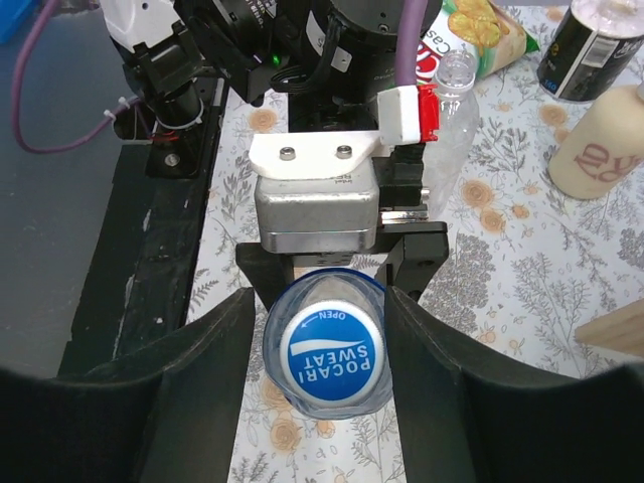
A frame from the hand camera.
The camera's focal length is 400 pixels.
pixel (453, 286) camera depth: 43.8 cm
farther target (pixel (160, 389), pixel (119, 240)): Pixel (119, 240)
range offset pixel (189, 64) behind pixel (412, 52): 31.2 cm
camera range to pixel (317, 371): 10.6 cm
